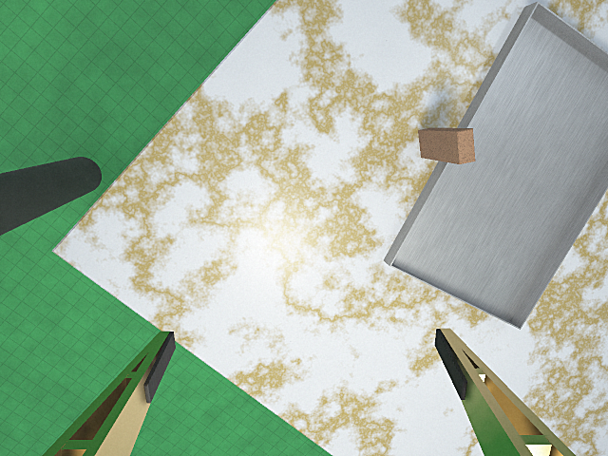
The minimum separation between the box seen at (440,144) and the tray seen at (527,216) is 9mm.
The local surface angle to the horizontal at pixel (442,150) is 90°.
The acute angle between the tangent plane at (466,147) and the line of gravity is 90°.
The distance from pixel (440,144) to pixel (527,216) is 189mm.
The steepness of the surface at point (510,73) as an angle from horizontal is 0°.
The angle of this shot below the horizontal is 74°.
